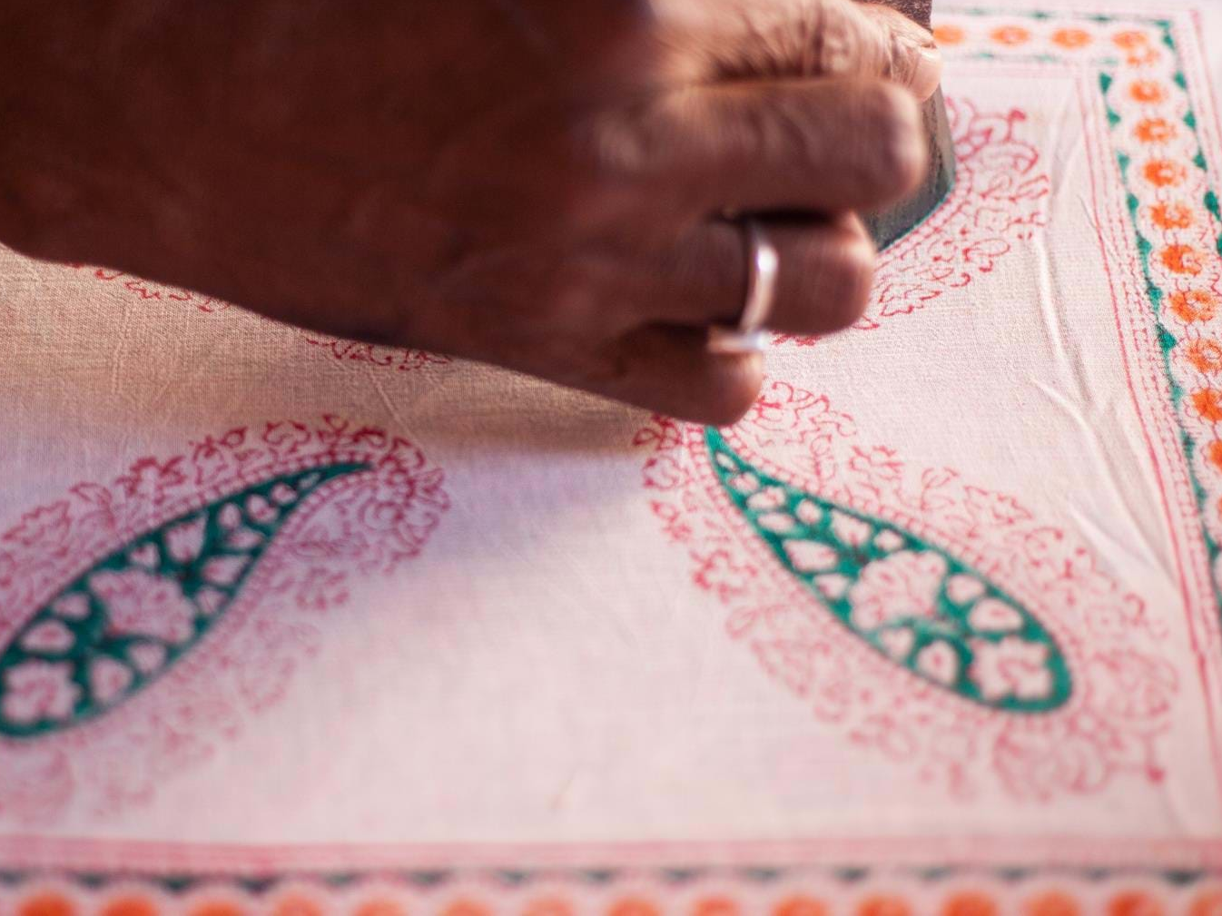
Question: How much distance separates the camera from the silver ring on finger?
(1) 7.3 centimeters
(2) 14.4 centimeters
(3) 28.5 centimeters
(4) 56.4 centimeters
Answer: 3

